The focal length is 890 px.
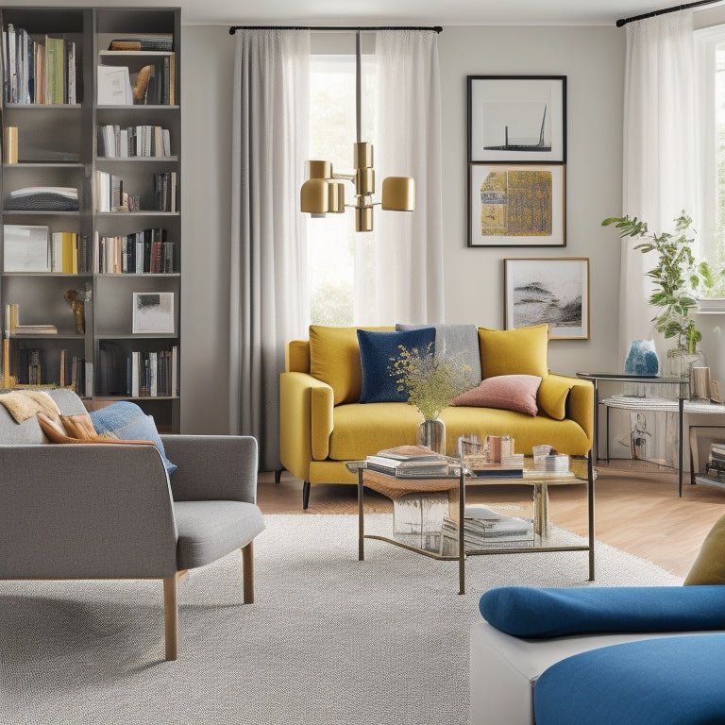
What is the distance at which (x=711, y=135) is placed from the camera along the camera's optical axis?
5793 millimetres

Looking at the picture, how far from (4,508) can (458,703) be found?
4.39 ft

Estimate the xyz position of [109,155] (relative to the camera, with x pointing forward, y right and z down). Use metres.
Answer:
(5.52, -1.57, -1.29)

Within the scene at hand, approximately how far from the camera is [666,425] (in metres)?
5.82

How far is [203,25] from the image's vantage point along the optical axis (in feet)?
19.5

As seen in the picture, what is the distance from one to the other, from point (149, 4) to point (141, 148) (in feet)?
3.02

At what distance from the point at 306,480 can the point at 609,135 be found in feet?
10.7

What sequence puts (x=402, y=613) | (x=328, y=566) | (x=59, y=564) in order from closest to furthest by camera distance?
(x=59, y=564), (x=402, y=613), (x=328, y=566)

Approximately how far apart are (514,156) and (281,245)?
1.70 m

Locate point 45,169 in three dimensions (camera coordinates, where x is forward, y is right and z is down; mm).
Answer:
(5770, -2054, -1252)

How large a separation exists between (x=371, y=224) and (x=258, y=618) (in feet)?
8.16

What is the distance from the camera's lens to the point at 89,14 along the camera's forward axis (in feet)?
17.9

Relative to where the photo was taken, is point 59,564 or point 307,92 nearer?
point 59,564

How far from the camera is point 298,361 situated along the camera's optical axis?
545 centimetres

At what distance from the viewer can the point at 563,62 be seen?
6.08 metres

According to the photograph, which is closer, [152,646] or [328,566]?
[152,646]

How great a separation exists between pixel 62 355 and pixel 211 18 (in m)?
2.40

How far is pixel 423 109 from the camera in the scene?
5.93 metres

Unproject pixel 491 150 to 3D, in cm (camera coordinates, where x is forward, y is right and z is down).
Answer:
(605, 88, -144)

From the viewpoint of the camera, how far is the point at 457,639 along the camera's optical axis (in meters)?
2.66

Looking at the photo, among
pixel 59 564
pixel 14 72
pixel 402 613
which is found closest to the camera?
pixel 59 564

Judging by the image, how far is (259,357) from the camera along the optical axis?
5.84 metres

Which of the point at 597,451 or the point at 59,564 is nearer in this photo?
the point at 59,564
